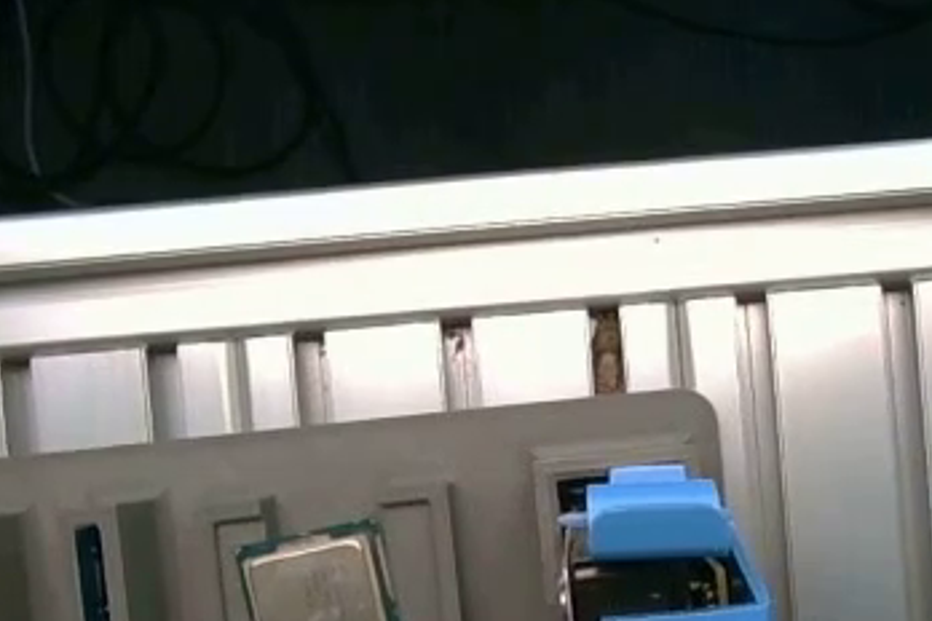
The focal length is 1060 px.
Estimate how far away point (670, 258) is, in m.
0.286
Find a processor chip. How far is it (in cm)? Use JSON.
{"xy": [320, 598], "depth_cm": 26.5}
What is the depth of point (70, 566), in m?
0.273
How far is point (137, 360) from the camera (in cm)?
28.4
